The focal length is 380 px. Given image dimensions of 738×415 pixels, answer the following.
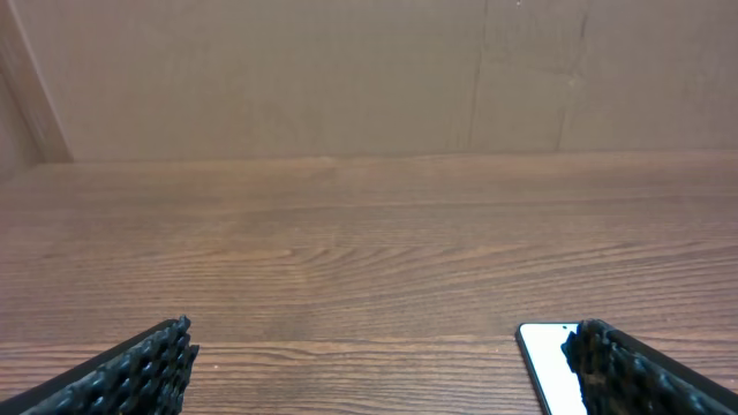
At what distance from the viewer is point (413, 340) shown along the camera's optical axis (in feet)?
0.981

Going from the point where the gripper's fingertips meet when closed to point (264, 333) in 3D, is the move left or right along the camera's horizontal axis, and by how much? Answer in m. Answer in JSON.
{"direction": "left", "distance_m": 0.086}

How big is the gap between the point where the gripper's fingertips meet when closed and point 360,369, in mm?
201

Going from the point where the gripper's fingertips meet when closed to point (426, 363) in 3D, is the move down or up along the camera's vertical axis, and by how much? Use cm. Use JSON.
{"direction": "down", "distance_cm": 8.3}

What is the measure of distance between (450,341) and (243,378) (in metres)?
0.159

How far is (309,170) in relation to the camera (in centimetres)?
57.5

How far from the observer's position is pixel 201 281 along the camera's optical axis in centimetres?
36.3

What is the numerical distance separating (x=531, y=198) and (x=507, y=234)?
0.315 feet

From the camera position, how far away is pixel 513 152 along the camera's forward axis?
612mm

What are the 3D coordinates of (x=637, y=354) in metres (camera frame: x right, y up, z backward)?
(0.052, -0.029, -0.073)

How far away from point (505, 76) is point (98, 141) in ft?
2.160

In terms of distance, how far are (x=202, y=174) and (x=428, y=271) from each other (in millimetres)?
391

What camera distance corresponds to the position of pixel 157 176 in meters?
0.568

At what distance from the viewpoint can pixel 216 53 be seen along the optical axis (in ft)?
1.789

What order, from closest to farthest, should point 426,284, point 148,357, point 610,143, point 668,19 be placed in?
point 148,357 → point 426,284 → point 668,19 → point 610,143

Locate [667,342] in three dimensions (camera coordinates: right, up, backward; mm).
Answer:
(232, -105, -290)

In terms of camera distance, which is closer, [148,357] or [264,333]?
[148,357]

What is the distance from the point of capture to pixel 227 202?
0.497m

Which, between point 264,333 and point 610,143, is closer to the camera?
point 264,333

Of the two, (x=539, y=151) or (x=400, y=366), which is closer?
(x=400, y=366)

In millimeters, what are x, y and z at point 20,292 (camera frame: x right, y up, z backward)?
(-336, -80, -356)

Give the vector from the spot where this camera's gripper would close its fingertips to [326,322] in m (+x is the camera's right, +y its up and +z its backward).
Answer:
(-0.036, -0.062, -0.221)

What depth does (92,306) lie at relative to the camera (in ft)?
1.112

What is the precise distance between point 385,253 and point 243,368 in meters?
0.176

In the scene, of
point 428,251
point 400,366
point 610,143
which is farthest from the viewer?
point 610,143

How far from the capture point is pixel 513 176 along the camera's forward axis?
21.22 inches

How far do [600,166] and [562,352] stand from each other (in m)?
0.386
